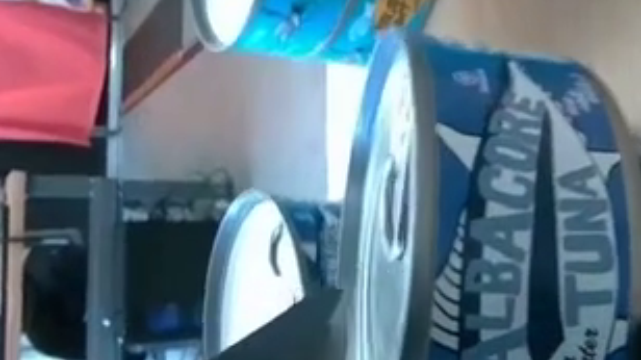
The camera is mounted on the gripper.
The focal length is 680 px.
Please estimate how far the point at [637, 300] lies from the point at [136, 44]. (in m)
4.76 meters
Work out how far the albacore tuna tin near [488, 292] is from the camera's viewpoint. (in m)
0.08 meters
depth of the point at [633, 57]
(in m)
0.16 meters
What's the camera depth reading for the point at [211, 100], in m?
3.30 meters
